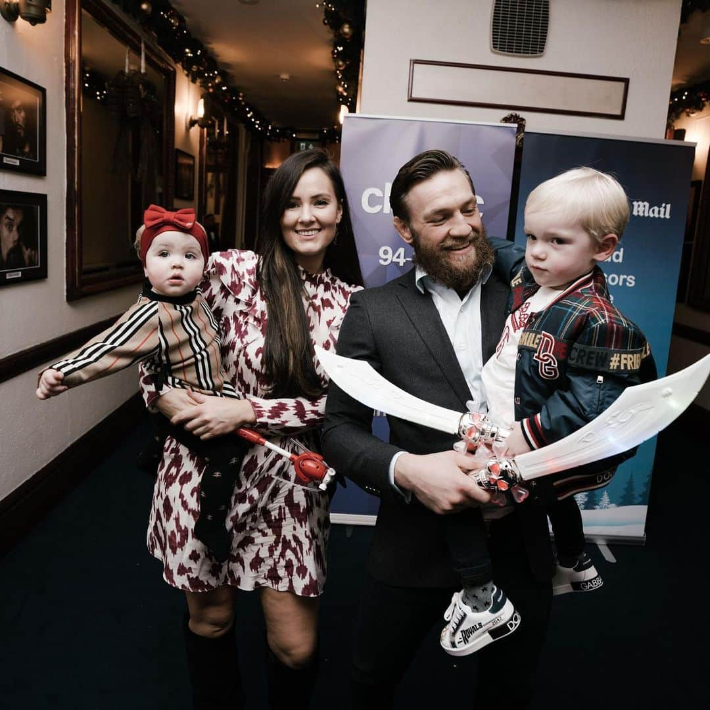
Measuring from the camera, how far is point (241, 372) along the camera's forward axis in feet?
5.32

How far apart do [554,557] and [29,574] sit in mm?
2286

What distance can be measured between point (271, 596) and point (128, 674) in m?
0.98

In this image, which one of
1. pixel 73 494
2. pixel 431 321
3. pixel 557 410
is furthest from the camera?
pixel 73 494

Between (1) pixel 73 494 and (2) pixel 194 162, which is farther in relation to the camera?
(2) pixel 194 162

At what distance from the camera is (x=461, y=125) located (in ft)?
9.57

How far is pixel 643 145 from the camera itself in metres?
2.95

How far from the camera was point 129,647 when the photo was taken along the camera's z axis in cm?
239

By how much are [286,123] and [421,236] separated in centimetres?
1028

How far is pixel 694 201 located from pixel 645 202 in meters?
3.94

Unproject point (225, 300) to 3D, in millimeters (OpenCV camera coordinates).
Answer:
(-324, -138, 1646)

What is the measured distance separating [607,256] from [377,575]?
32.4 inches

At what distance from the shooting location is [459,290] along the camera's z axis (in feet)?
4.79

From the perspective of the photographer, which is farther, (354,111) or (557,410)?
(354,111)

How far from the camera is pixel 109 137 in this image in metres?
4.49

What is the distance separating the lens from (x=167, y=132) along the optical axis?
5.71 metres

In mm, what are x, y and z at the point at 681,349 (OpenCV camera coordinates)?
(3061, -52, 6152)

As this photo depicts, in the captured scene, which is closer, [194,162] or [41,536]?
[41,536]

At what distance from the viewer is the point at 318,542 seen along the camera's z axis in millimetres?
1684

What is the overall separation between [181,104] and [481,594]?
20.0 ft

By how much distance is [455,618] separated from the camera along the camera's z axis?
4.27 ft

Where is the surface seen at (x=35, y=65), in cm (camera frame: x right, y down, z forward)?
(-153, -138, 314)

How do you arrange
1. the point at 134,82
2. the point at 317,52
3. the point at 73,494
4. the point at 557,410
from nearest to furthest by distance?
the point at 557,410
the point at 73,494
the point at 134,82
the point at 317,52
